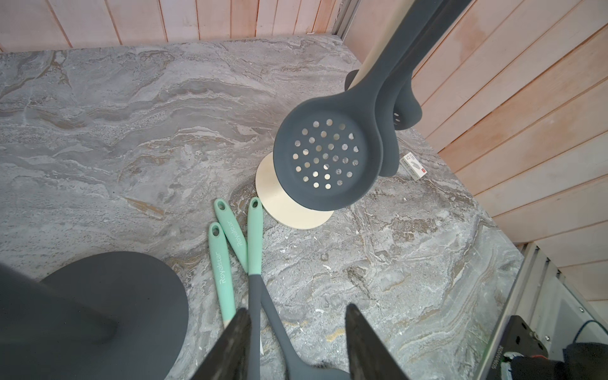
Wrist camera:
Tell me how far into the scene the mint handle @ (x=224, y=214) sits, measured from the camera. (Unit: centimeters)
27.9
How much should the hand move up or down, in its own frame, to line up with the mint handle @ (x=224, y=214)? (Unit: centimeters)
6.0 down
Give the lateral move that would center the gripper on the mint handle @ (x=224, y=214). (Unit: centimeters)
9.6 left
